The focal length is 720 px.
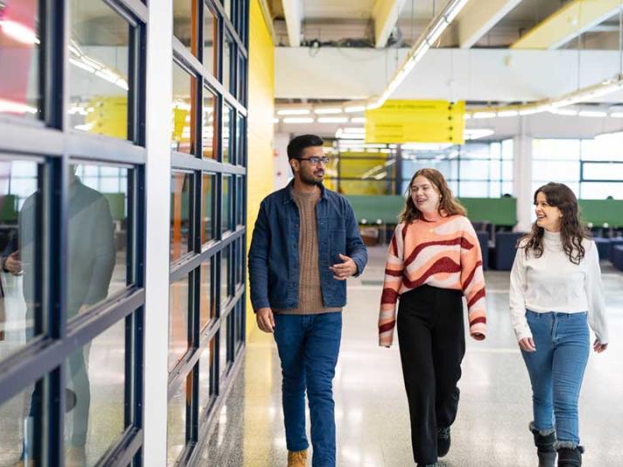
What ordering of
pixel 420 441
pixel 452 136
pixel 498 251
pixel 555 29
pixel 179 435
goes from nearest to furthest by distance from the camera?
pixel 420 441
pixel 179 435
pixel 555 29
pixel 452 136
pixel 498 251

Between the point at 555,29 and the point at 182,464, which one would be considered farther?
the point at 555,29

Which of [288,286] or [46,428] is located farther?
[288,286]

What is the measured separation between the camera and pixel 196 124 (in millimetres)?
4204

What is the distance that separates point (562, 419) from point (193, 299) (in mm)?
2076

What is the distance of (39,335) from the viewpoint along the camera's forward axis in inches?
72.2

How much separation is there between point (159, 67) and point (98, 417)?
290 centimetres

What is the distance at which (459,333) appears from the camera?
12.2ft

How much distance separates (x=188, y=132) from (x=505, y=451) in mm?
2776

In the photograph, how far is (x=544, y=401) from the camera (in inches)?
151

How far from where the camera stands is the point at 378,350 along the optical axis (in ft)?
23.7

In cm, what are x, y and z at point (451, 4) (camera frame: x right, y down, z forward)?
(113, -184, 584)

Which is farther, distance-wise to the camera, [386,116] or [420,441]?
[386,116]

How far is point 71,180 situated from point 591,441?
11.5 ft

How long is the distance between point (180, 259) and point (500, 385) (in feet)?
10.6

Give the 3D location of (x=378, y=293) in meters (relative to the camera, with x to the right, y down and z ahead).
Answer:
(1.09, 0.97, 11.66)

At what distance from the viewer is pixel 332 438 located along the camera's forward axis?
142 inches

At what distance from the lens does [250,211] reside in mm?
7682

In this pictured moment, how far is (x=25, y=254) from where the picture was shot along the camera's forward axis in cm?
283

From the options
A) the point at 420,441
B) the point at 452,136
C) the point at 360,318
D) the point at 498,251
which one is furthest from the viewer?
the point at 498,251

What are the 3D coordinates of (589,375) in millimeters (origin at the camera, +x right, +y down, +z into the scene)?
(2394, 1224, 6274)

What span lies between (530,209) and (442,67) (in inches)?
398

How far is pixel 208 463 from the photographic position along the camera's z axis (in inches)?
159
